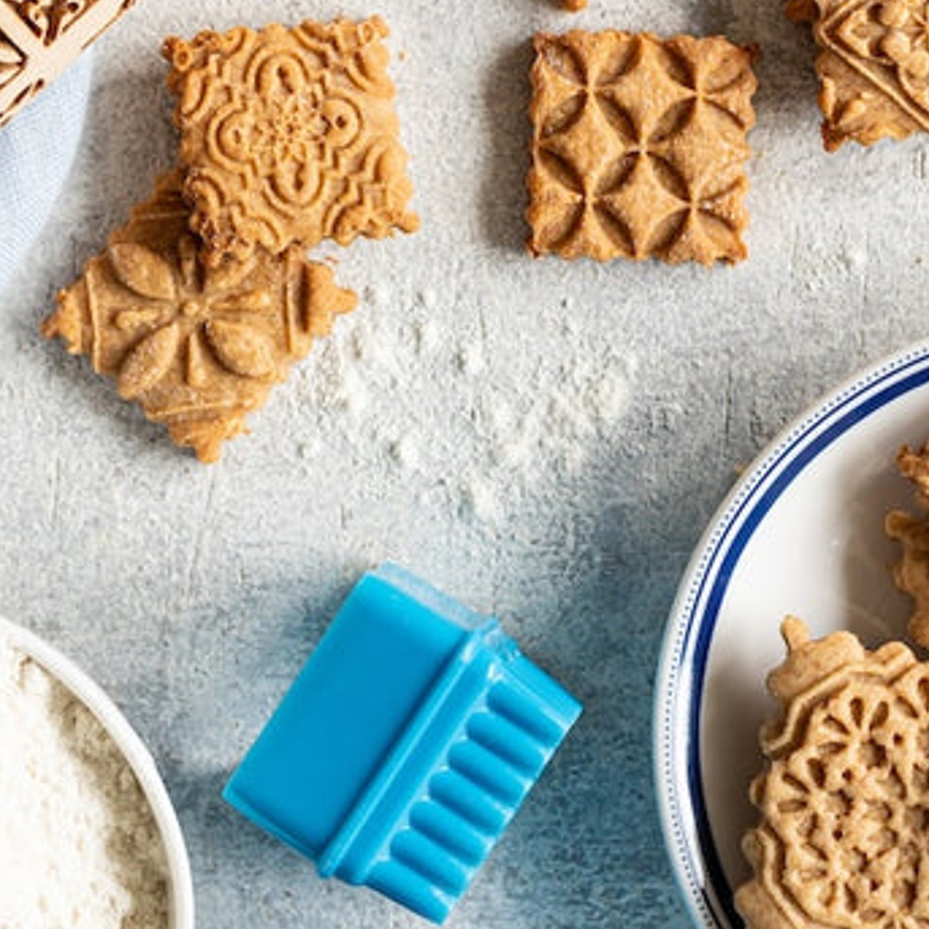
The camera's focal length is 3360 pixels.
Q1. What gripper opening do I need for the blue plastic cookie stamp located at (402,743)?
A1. 3.7 cm

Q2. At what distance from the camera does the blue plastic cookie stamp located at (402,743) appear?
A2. 48.1 cm

